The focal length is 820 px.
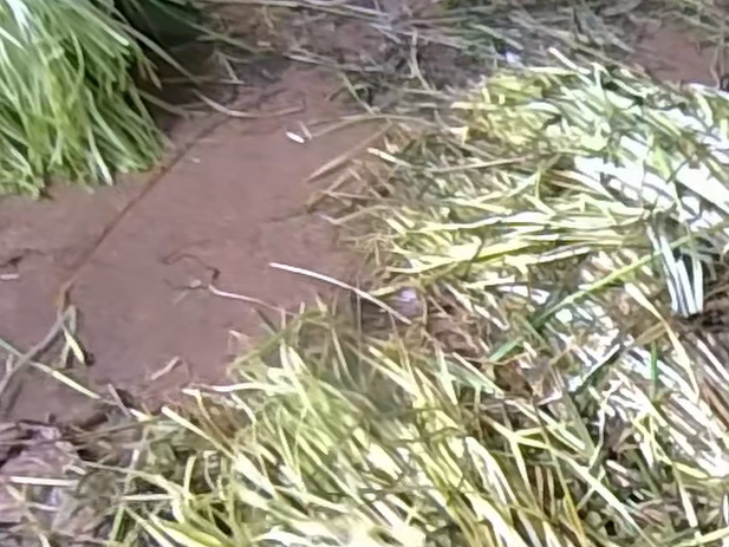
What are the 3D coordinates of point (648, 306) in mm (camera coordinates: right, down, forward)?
(287, 33, 794)

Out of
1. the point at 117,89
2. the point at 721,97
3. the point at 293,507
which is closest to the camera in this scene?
the point at 293,507

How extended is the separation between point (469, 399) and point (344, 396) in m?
0.128

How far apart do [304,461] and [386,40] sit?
90.3cm

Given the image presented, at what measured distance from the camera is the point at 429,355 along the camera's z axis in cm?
88.5

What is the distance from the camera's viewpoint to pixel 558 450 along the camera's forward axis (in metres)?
0.767

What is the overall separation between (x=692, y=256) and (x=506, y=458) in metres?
0.279

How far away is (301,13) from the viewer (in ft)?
5.135

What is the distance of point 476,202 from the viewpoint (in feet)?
3.387

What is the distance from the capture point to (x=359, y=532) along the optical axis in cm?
68.1

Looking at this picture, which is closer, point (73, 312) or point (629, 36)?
point (73, 312)

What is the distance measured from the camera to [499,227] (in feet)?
3.154

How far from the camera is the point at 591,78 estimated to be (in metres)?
1.079

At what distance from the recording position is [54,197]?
3.876 ft

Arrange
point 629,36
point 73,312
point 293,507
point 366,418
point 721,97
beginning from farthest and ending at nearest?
point 629,36
point 73,312
point 721,97
point 366,418
point 293,507

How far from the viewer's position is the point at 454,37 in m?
1.482

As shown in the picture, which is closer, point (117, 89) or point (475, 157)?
point (475, 157)

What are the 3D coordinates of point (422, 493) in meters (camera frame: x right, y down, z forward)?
(0.054, 0.200, 0.730)

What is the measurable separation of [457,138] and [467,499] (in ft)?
1.947

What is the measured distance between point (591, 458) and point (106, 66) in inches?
34.56

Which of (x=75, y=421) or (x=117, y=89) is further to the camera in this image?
(x=117, y=89)

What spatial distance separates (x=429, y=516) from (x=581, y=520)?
0.139m

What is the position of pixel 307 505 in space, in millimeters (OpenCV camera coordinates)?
(-49, 211, 748)
